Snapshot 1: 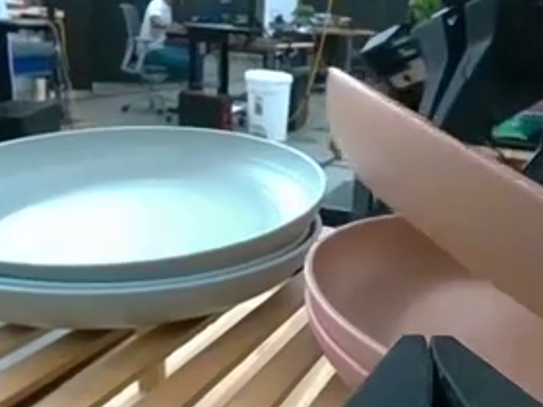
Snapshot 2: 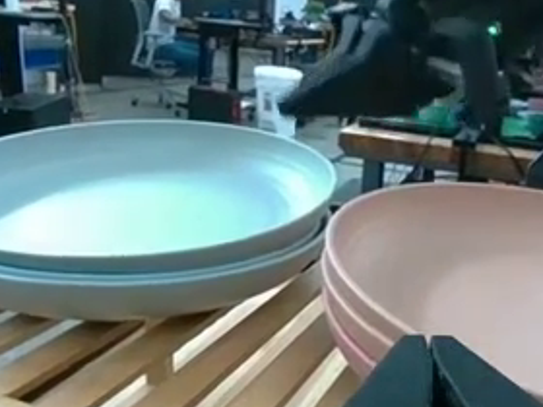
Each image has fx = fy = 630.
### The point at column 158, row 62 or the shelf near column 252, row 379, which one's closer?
the shelf near column 252, row 379

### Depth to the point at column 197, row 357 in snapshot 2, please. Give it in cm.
24.7 centimetres

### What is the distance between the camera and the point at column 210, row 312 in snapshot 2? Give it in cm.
28.0 centimetres

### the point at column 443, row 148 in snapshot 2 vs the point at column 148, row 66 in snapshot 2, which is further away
the point at column 148, row 66 in snapshot 2

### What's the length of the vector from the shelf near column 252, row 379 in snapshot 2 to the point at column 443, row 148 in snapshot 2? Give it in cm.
154.8 centimetres

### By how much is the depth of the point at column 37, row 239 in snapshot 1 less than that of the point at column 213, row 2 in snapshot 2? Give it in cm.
434.6 centimetres

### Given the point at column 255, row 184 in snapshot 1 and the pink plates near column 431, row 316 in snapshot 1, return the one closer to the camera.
the pink plates near column 431, row 316 in snapshot 1

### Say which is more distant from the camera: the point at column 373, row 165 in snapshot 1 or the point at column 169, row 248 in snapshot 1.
the point at column 169, row 248 in snapshot 1

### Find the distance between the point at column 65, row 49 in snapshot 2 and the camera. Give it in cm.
438.4 centimetres

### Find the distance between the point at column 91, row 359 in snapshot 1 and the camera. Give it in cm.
25.4 centimetres

